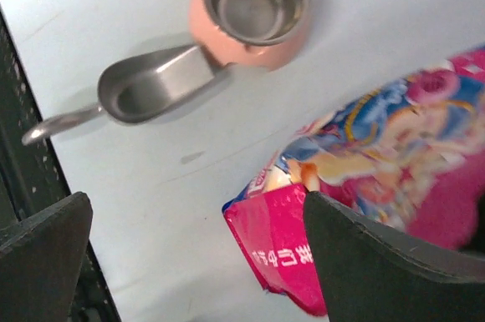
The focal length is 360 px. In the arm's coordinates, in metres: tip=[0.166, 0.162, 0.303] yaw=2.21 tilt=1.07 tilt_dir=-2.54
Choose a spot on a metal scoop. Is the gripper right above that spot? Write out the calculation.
Metal scoop: pixel (148, 83)
Going straight down, the gripper lands at: (181, 214)
Error right in the image ≈ -0.042 m
Error up in the image ≈ 0.165 m
Image right, in the arm's axes = (cos(yaw), sin(yaw)) = (cos(2.21), sin(2.21)) = (-0.597, 0.803)
Image up, in the arm's axes = (-sin(yaw), cos(yaw)) = (-0.803, -0.597)
Move = error right · image right + error up · image up = -0.042 · (-0.597, 0.803) + 0.165 · (-0.803, -0.597) = (-0.107, -0.132) m
Target = tip + move = (0.166, 0.162) + (-0.107, -0.132) = (0.059, 0.030) m
Length of the move = √((-0.107)² + (-0.132)²) = 0.170 m
Lined up (within 0.02 m)? 0.170 ≥ 0.02, so no
